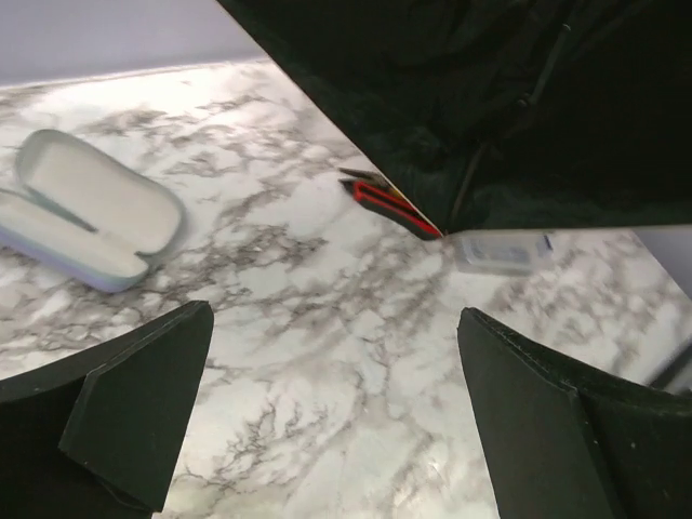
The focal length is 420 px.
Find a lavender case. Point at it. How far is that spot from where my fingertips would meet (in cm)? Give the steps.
Where the fingertips would meet: at (330, 318), depth: about 14.9 cm
Lavender case: at (90, 216), depth: about 45.9 cm
Ahead = object depth - fingertip depth = 45.9 - 14.9 = 31.0 cm
Right of the fingertips: about -27.6 cm
Down from the fingertips: about -7.1 cm
Distance = sqrt(ahead^2 + right^2 + down^2) = sqrt(31.0^2 + (-27.6)^2 + (-7.1)^2) = 42.1 cm
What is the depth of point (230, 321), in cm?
46.1
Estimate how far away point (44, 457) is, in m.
0.068
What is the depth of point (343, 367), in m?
0.476
